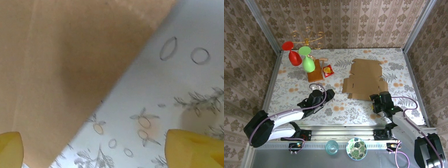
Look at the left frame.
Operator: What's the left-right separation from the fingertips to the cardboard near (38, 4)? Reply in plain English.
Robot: In the left-right direction, the cardboard near (38, 4) is displaced from the claw by 2.9 cm to the left.
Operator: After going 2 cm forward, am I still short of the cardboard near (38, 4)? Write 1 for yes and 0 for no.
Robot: 1
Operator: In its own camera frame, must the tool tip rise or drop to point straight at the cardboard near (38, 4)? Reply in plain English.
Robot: The gripper, to aim squarely at the cardboard near (38, 4), must move in the image up.
